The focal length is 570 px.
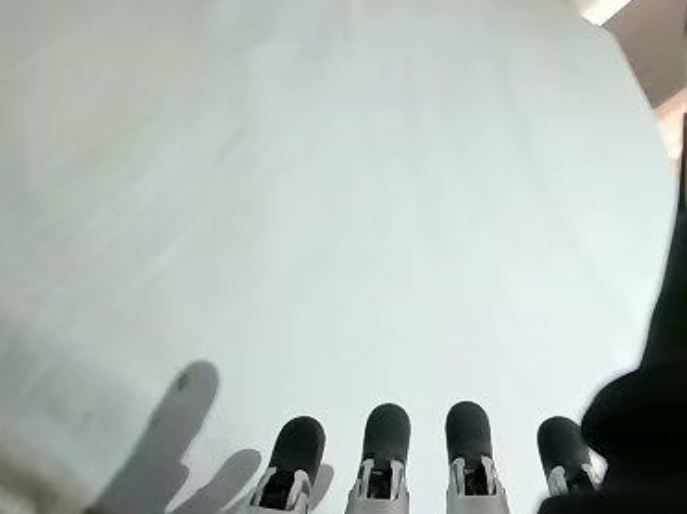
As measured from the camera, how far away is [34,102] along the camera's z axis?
31.6 centimetres

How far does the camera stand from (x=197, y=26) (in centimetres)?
38.4

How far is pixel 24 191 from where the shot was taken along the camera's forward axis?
0.954ft

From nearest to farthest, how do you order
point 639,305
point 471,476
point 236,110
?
point 471,476 → point 236,110 → point 639,305

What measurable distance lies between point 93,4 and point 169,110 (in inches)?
3.21

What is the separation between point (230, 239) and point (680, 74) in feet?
10.197

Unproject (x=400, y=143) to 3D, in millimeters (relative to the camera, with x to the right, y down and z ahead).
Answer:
(46, -86, 436)

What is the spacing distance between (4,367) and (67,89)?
14.6cm

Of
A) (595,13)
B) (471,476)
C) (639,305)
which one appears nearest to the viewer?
(471,476)

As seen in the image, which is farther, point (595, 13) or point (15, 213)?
point (595, 13)

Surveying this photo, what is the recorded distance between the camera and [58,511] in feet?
0.857

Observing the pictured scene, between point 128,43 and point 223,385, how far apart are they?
0.210 metres

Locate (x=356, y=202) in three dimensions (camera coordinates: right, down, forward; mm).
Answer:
(10, -34, 370)

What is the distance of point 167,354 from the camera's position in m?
0.269

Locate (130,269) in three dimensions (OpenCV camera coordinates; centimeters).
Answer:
(-9.6, 0.7, 28.4)

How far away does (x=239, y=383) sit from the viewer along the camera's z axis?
27.2cm

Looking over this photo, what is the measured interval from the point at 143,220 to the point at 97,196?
0.076ft

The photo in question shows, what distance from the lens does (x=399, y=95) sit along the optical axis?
1.543 ft

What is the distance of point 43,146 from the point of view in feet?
0.998

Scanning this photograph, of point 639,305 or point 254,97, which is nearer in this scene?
point 254,97

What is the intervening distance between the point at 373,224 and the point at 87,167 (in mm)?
158

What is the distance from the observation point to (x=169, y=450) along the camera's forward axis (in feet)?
0.841

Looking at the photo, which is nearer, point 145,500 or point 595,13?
point 145,500
